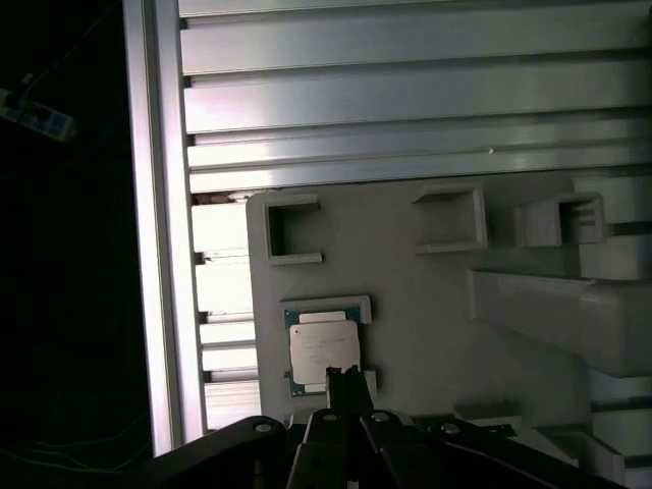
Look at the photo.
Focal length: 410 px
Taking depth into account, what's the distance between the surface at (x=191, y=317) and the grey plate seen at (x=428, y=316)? It's about 6.2 inches.
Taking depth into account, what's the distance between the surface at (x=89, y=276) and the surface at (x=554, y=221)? It's about 45.6 inches.
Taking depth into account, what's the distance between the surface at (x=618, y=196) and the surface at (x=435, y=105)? It's about 5.5 inches.
